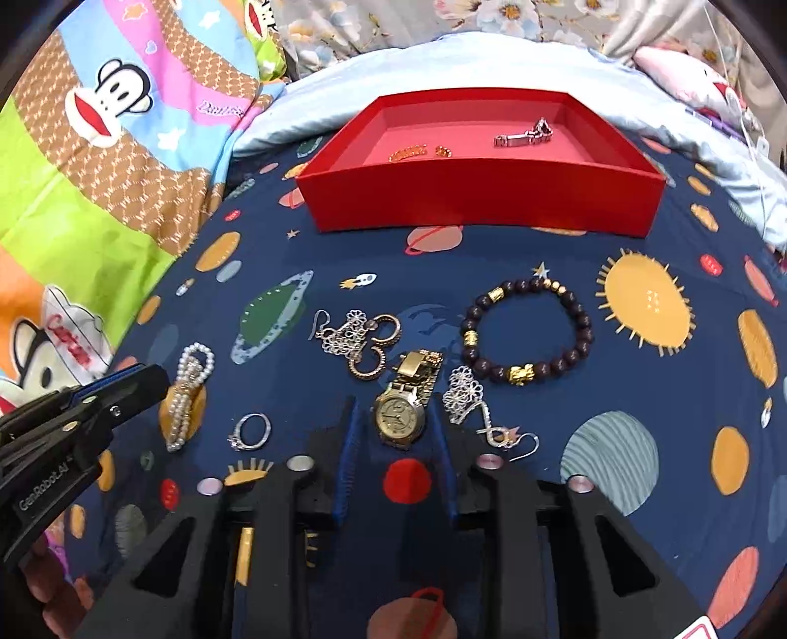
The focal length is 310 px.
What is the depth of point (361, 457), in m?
0.120
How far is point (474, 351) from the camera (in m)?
0.131
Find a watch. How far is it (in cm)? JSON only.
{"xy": [399, 418], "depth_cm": 11.7}
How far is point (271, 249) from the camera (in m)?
0.221
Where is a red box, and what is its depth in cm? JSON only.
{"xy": [482, 207], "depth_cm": 17.0}
